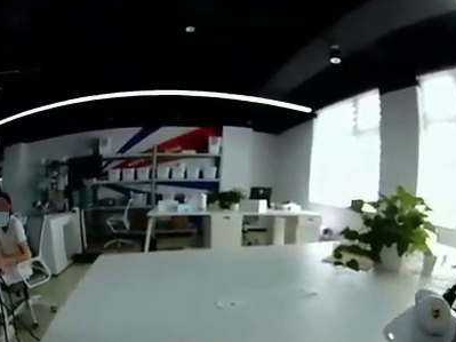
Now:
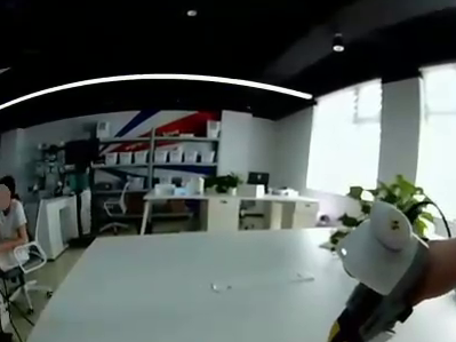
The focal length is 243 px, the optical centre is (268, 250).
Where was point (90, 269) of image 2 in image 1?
[96, 285]
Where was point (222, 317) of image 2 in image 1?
[227, 333]
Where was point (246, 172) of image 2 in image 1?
[248, 187]
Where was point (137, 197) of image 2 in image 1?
[141, 213]
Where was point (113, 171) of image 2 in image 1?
[116, 187]
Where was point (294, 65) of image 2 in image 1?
[293, 79]
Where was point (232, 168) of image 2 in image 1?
[234, 184]
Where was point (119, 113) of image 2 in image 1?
[121, 130]
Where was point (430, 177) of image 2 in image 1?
[430, 186]
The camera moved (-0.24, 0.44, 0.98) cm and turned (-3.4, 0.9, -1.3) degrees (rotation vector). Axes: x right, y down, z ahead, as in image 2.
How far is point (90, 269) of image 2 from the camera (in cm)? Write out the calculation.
Match in image 1: (96, 285)
Lens distortion: too large to triangulate
Depth by eye: about 62.3 cm
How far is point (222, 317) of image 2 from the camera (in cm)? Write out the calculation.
Match in image 1: (227, 333)
Lens distortion: too large to triangulate
Depth by eye: about 49.0 cm
